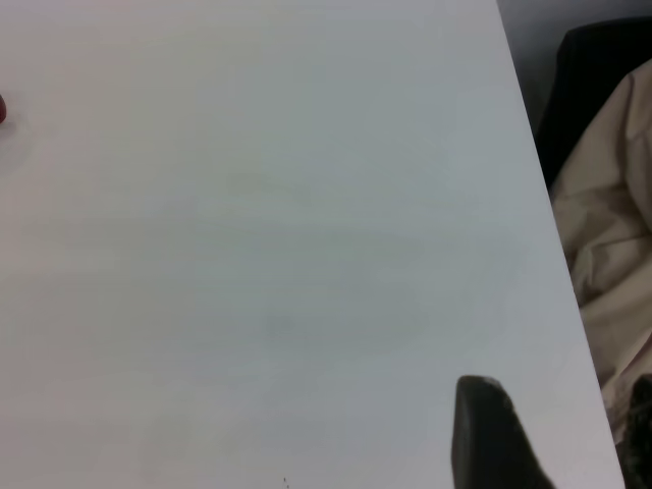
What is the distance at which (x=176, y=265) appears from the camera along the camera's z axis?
484 millimetres

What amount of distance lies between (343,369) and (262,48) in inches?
13.20

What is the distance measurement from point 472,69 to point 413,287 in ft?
0.85

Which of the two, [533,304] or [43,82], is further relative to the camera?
[43,82]

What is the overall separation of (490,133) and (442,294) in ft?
0.59

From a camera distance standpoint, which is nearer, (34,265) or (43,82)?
(34,265)

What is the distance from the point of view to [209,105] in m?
0.57

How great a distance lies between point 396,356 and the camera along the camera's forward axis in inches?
18.11

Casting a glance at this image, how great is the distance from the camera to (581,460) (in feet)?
1.42

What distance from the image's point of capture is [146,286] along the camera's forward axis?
0.47 metres

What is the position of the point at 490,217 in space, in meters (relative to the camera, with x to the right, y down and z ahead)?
(0.145, -0.028, 0.530)

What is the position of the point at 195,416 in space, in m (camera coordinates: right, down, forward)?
(-0.086, 0.114, 0.426)

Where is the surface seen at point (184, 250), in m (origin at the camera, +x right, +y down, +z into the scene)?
(-0.107, 0.000, 0.491)

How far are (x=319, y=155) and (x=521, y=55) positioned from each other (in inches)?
20.07

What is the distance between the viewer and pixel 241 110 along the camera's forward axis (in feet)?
1.87

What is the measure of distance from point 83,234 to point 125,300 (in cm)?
6.9

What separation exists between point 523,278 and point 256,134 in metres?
0.26

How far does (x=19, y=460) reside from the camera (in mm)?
403

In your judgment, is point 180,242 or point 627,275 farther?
point 627,275

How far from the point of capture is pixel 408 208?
0.53 m

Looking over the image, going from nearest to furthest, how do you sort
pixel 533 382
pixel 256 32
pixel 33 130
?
pixel 533 382 < pixel 33 130 < pixel 256 32

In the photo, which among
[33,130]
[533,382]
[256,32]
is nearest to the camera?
[533,382]

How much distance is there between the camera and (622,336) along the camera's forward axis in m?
0.63
